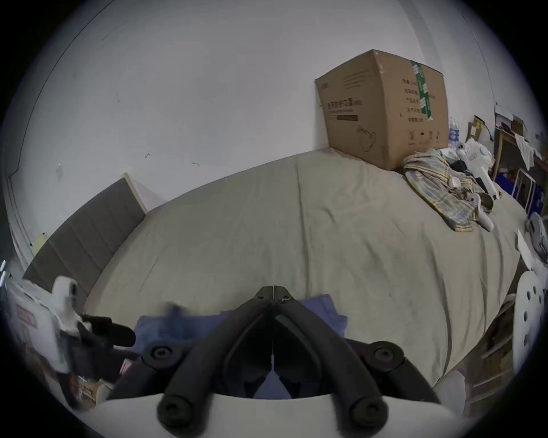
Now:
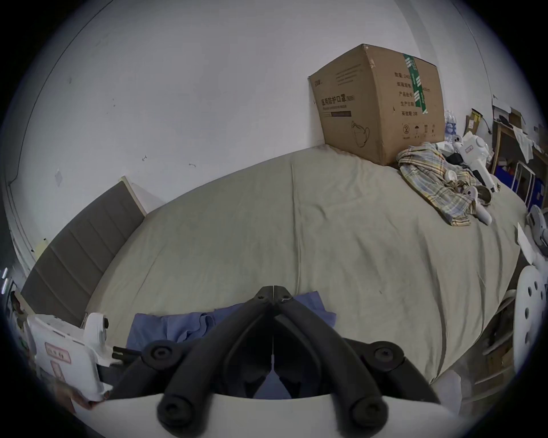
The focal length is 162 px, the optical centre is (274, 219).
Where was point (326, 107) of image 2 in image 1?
[332, 110]
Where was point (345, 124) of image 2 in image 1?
[351, 128]
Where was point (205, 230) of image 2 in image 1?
[209, 230]
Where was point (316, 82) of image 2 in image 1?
[323, 86]
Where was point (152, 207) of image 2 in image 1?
[153, 205]
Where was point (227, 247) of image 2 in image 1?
[232, 248]
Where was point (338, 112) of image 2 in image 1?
[344, 116]
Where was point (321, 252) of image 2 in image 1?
[330, 256]
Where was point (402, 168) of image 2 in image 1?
[408, 173]
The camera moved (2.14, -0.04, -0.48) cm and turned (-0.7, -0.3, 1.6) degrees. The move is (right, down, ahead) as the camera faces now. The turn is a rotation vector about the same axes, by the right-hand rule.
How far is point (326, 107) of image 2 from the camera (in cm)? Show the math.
Match in image 1: (332, 110)
Lens distortion: too large to triangulate
Depth: about 78.2 cm
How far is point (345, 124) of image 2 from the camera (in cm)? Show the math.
Match in image 1: (351, 128)
Lens distortion: too large to triangulate
Depth: about 68.1 cm
